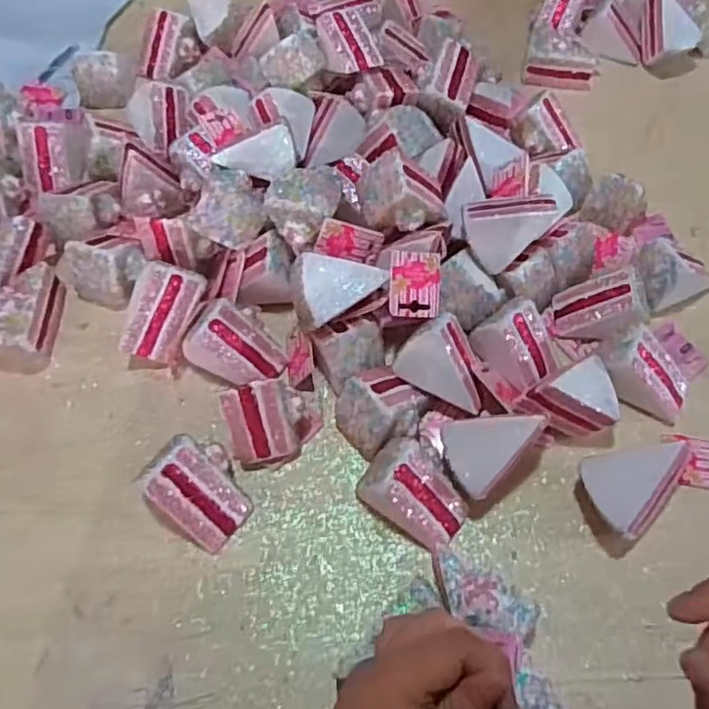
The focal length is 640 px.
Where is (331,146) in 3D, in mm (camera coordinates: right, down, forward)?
(-22, -232, 686)

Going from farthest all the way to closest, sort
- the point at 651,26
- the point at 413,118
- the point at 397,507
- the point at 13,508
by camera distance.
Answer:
the point at 651,26, the point at 413,118, the point at 13,508, the point at 397,507

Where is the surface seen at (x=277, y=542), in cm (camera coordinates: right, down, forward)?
(-5.9, 15.1, 56.2)

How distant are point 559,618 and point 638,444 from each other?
0.565 ft

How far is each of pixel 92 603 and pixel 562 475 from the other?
1.312 feet

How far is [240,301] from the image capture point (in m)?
0.631

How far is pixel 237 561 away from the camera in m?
0.555

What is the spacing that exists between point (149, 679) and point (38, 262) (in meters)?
0.388

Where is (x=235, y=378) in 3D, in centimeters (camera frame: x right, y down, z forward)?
(-10.5, 1.7, 60.7)

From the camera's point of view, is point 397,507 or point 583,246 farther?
point 583,246

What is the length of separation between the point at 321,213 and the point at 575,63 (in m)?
0.443

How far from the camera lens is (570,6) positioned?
0.821 m

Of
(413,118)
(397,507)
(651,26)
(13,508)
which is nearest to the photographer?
(397,507)

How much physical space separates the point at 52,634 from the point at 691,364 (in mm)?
603

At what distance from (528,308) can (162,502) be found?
0.352 m

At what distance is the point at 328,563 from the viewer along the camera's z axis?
55.4 cm

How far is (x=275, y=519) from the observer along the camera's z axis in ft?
1.868

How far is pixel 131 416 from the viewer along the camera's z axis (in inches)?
23.95

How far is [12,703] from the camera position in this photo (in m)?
0.521

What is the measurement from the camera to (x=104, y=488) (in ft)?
1.918

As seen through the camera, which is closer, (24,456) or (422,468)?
(422,468)

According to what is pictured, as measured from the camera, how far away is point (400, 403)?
559 millimetres

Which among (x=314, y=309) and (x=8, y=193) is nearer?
(x=314, y=309)
